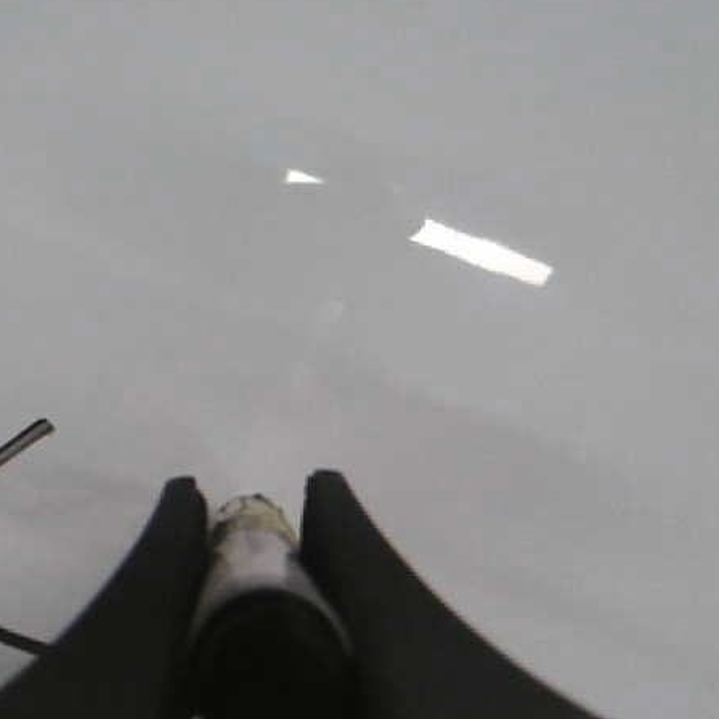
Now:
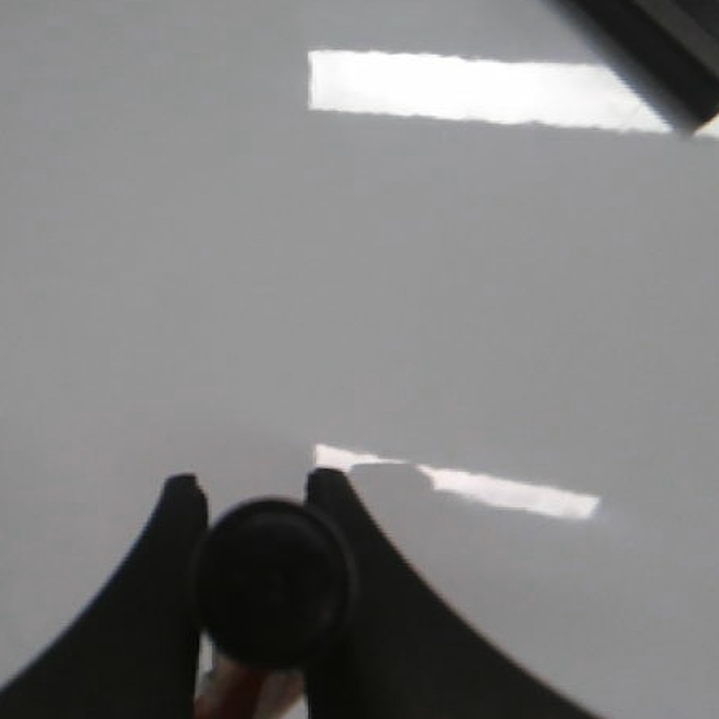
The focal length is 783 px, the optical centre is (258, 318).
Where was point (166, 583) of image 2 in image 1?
on the gripper
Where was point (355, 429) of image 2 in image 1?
[539, 181]
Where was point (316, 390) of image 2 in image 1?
[478, 85]
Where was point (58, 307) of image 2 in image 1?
out of view
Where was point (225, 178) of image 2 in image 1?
out of view
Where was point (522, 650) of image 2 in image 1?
out of view
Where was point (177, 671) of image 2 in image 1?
on the gripper
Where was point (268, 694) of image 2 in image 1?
on the gripper
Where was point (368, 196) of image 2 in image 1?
out of view
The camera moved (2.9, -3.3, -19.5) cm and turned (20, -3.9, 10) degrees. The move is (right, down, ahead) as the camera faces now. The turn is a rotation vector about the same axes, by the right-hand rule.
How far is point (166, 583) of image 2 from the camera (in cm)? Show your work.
Match in image 1: it moves with the camera, so can't triangulate
Depth ≈ 8.4 cm
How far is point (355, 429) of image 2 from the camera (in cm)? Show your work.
Match in image 1: (539, 181)
Lens distortion: small
Corrected for the turn = (539, 181) rotated by (-20, 3.9, -10) degrees = (593, 403)
Parallax in x = 593 - 355 = 238 px
Pixels from centre = 593 - 258 = 335 px
Depth = (focal length × move right - pixels from centre × move ahead) / parallax = (783 × 2.9 - 335 × (-19.5)) / 238 = (2270.7 - (-6532.5)) / 238 = 8803.2 / 238 = 37.0 cm
